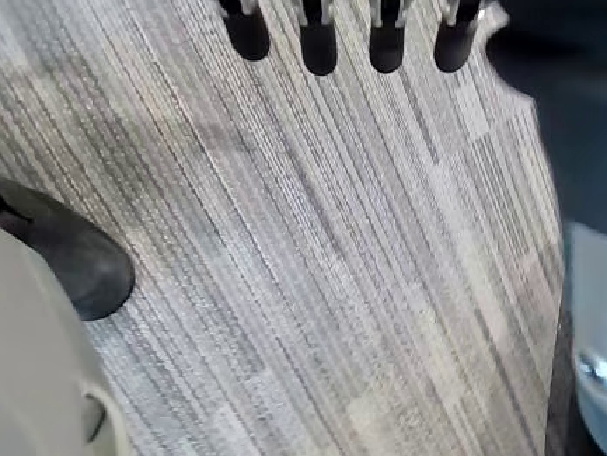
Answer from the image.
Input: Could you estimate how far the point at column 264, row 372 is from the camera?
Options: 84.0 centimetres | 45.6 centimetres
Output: 45.6 centimetres
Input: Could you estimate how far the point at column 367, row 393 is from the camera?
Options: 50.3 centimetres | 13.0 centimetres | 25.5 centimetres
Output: 50.3 centimetres
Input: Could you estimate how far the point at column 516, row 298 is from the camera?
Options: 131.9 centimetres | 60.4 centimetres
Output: 60.4 centimetres
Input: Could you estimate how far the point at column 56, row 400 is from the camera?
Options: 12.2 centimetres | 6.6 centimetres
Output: 12.2 centimetres
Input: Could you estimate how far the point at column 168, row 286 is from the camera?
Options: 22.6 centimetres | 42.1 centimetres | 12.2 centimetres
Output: 42.1 centimetres
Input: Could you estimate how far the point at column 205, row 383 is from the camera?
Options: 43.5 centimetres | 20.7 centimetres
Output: 43.5 centimetres
